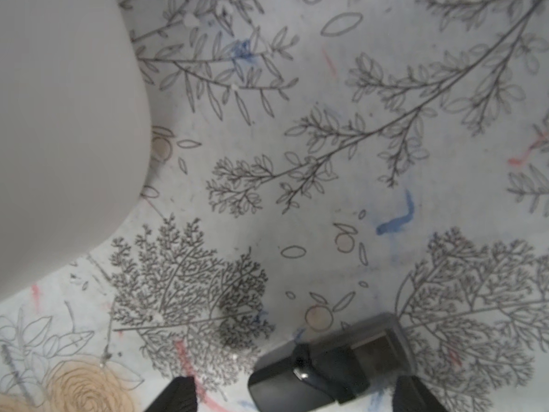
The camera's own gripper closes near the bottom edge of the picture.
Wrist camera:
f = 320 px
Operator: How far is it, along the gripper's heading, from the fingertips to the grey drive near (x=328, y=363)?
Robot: 0.006 meters.
